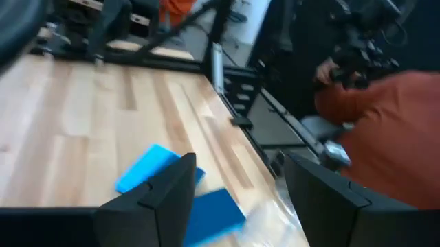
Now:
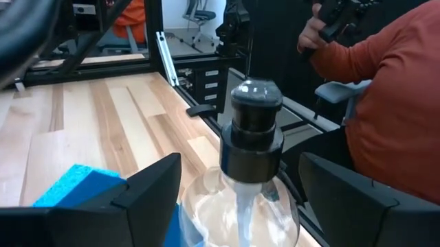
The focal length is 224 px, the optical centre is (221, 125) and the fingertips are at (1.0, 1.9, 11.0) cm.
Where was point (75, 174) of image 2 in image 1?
[157, 152]
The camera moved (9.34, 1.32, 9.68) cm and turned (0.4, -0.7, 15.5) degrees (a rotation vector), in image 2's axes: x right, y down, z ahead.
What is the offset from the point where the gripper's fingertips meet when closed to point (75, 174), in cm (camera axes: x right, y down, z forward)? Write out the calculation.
Same point in image 1: (157, 152)
Lens distortion: small
Without the rotation = (157, 152) rotated by (-0.4, 0.7, -15.5) degrees = (170, 169)
Shift in x = 170 - 75 = 95 px
Pixels from centre = 170 - 221 = -51 px
Depth = (focal length · move right - pixels from centre · move ahead) / shift = (224 · 9.34 - (-51) · 9.68) / 95 = (2092.16 - (-493.68)) / 95 = 2585.84 / 95 = 27.2 cm
Right of the camera ≈ -18.0 cm
Down from the camera ≈ 6.1 cm
Offset = (right, down, depth) - fingertips = (-18.0, 6.1, 27.2) - (1.0, 1.9, 11.0) = (-19.0, 4.2, 16.2) cm
Would closing now pinch that exact spot? no
